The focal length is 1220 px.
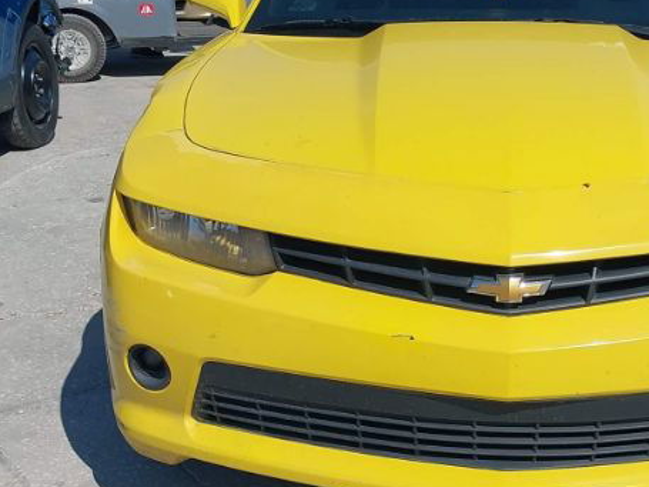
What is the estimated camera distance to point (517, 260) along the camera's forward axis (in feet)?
8.59

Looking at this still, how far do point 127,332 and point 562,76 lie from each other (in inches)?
54.6

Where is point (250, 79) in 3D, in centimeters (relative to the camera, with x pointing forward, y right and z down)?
(354, -21, -47)

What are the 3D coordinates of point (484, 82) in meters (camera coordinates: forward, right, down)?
(3.35, 0.44, -0.44)

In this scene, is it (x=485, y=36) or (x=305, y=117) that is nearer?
(x=305, y=117)

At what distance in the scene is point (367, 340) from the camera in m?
2.67

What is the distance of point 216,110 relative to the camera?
3313 millimetres

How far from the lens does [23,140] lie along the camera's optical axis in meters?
7.56

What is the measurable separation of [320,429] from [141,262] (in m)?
0.58

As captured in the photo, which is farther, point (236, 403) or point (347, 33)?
point (347, 33)

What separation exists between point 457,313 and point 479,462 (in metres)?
0.36

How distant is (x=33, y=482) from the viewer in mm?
3517

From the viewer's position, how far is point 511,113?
10.2 ft

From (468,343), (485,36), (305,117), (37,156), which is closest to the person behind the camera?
(468,343)

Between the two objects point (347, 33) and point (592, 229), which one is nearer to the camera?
point (592, 229)

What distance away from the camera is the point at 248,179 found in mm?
2932

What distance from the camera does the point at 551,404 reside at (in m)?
2.66

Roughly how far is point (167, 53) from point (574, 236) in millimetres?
8829

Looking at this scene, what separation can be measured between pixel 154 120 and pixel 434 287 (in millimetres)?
1038

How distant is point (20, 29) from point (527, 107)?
4917mm

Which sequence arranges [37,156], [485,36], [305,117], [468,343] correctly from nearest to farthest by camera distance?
[468,343]
[305,117]
[485,36]
[37,156]

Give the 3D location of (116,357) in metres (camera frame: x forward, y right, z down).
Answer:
(3.06, -0.51, 0.28)

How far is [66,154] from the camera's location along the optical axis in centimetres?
753
